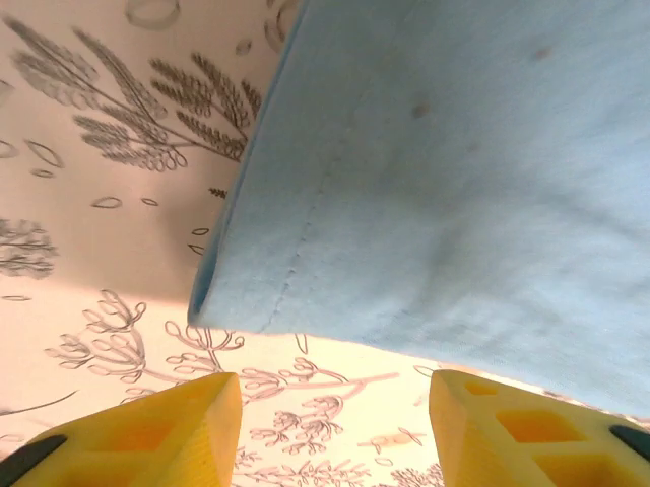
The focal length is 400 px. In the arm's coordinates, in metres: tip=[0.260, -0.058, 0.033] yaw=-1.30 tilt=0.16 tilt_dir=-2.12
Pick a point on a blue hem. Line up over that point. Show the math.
Blue hem: pixel (298, 259)
Where the gripper would land: (327, 331)
Gap right in the image ≈ -0.007 m
Gap up in the image ≈ 0.025 m
Image right, in the arm's axes = (cos(yaw), sin(yaw)) = (cos(-1.30), sin(-1.30)) = (0.267, -0.964)
Image up, in the arm's axes = (-sin(yaw), cos(yaw)) = (0.964, 0.267)
Move = gap right × image right + gap up × image up = -0.007 × (0.267, -0.964) + 0.025 × (0.964, 0.267) = (0.022, 0.013) m
Goal = tip + move = (0.260, -0.058) + (0.022, 0.013) = (0.282, -0.045) m
Length of the move = √(0.022² + 0.013²) = 0.026 m
Already lined up (within 0.02 m)? 0.026 ≥ 0.02, so no
